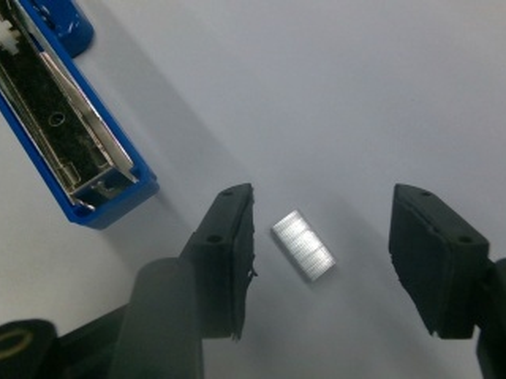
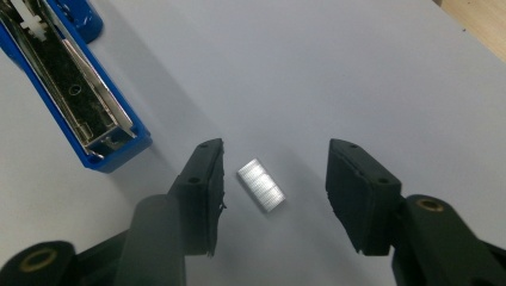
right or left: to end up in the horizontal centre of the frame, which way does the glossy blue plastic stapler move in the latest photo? right
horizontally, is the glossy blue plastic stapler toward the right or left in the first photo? left
